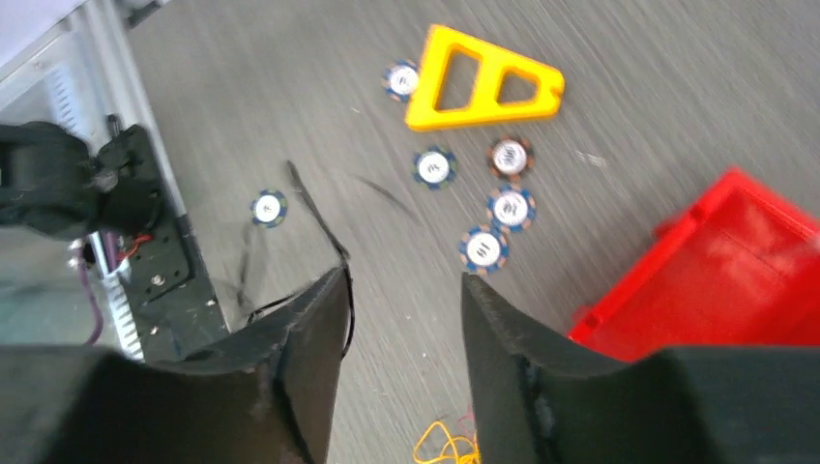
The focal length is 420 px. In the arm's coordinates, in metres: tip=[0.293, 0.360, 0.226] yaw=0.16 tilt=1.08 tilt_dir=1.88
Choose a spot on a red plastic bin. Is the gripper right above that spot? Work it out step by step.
Red plastic bin: at (721, 287)
Where the gripper would land: (474, 296)
Offset right in the image: about 0.182 m
Offset up in the image: about 0.006 m
Image right, in the arm's axes = (cos(yaw), sin(yaw)) = (cos(0.16), sin(0.16)) = (0.987, 0.159)
Image up, in the arm's axes = (-sin(yaw), cos(yaw)) = (-0.159, 0.987)
Move = offset right * image right + offset up * image up = 0.182 * (0.987, 0.159) + 0.006 * (-0.159, 0.987) = (0.179, 0.035) m
Target = tip + move = (0.293, 0.360) + (0.179, 0.035) = (0.472, 0.395) m
Length of the move = sqrt(0.179^2 + 0.035^2) = 0.182 m
Lined up (within 0.02 m)? 0.182 >= 0.02, so no
